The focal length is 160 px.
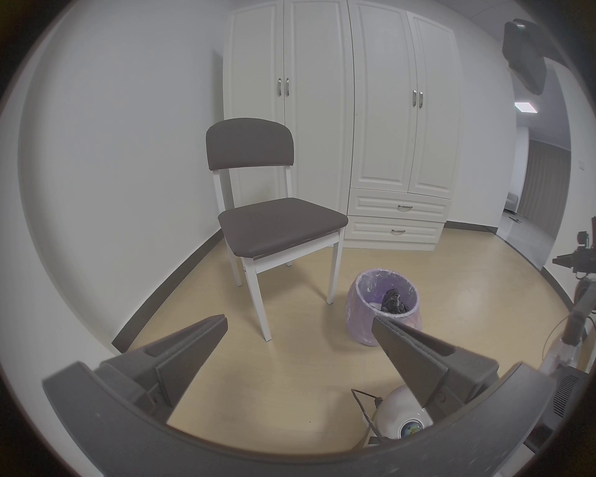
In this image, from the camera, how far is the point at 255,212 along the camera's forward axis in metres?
0.577

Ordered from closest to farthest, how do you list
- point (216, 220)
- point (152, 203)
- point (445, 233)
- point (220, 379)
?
1. point (220, 379)
2. point (152, 203)
3. point (216, 220)
4. point (445, 233)

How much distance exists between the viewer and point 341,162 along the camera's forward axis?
89.1cm

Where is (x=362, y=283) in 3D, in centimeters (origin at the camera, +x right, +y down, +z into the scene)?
(23.2, 15.9, 54.8)

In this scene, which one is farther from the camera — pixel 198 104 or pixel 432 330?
pixel 198 104

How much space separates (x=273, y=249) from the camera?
383 mm

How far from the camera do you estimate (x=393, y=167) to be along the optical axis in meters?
0.855

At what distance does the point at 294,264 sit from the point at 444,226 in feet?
6.195

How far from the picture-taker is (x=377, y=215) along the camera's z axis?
1.014 m

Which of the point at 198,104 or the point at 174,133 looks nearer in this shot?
the point at 174,133

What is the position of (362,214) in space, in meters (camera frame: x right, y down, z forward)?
(0.427, -0.167, 1.027)

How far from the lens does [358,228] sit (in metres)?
1.084

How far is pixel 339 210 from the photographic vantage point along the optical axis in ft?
3.412

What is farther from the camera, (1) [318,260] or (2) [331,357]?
(1) [318,260]

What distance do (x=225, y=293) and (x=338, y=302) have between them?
0.587 metres

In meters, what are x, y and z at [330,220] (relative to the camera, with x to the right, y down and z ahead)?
(0.101, -0.058, 0.498)

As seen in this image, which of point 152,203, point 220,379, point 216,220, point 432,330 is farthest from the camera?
point 216,220

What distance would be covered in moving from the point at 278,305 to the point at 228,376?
0.374 m

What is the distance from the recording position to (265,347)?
21.50 inches

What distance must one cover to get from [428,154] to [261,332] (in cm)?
135.5

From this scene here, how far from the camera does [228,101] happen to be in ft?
2.490

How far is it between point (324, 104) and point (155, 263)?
4.129ft

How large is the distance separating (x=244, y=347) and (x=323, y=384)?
32.4 cm
